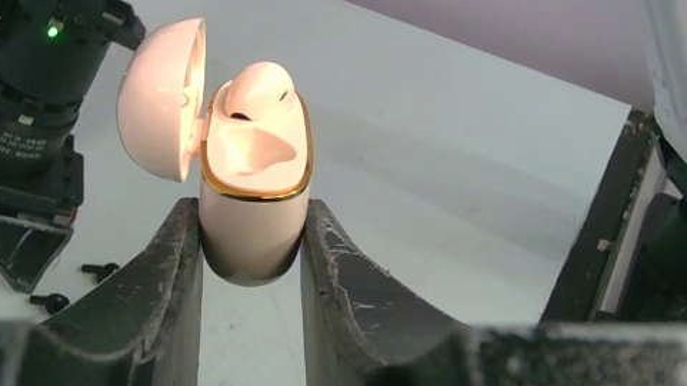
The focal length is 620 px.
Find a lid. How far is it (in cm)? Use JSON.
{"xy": [160, 95], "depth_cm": 11.1}
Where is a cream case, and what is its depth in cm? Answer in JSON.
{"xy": [249, 137], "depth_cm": 12.4}
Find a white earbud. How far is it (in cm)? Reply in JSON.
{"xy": [262, 95], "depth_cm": 13.3}
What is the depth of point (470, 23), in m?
0.794
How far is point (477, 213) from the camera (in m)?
0.518
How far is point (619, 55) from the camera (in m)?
0.709
